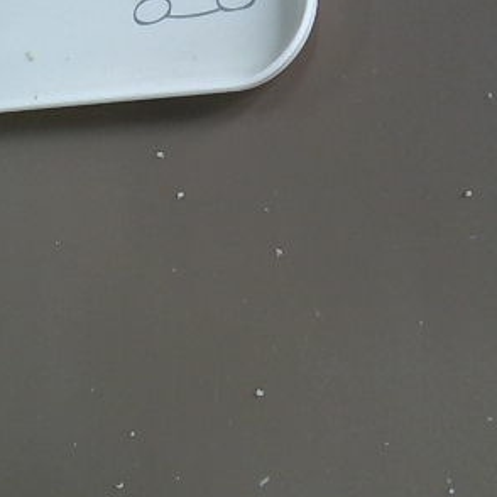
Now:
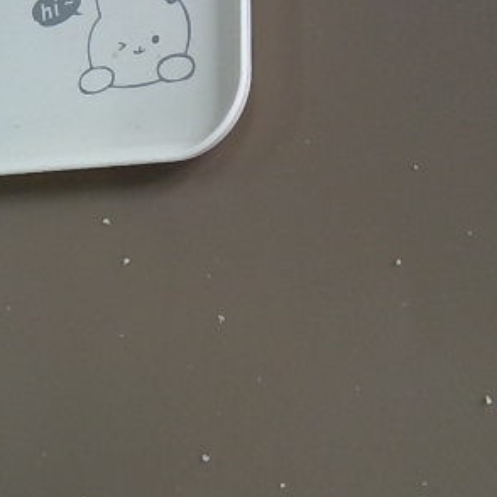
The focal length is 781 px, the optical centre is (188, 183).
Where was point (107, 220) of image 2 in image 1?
[161, 153]
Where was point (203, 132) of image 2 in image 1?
[264, 62]
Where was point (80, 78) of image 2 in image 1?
[135, 8]
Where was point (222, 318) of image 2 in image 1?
[279, 251]
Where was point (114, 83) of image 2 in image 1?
[170, 13]
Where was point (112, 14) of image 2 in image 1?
out of view
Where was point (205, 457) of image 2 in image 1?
[259, 391]
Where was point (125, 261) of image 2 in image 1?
[180, 194]
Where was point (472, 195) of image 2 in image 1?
out of view
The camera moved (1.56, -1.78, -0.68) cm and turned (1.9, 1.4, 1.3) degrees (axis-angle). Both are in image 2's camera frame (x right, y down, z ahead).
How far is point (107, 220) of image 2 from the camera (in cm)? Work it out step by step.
Match in image 1: (161, 153)
Lens distortion: small
Corrected for the turn = (161, 153) rotated by (-1.9, -1.4, -1.3) degrees = (142, 180)
Parallax in y = 180 - 220 = -40 px
Pixels from centre = 180 - 183 = -3 px
Depth = (focal length * move down - pixels from centre * move ahead) / parallax = (781 * (-1.78) - (-3) * (-0.68)) / (-40) = (-1390.18 - 2.04) / (-40) = -1392.22 / (-40) = 34.8 cm
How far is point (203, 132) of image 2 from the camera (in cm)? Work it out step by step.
Match in image 1: (264, 62)
Lens distortion: small
Corrected for the turn = (264, 62) rotated by (-1.9, -1.4, -1.3) degrees = (242, 87)
Parallax in y = 87 - 132 = -45 px
Pixels from centre = 87 - 183 = -96 px
Depth = (focal length * move down - pixels from centre * move ahead) / parallax = (781 * (-1.78) - (-96) * (-0.68)) / (-45) = (-1390.18 - 65.28) / (-45) = -1455.46 / (-45) = 32.3 cm
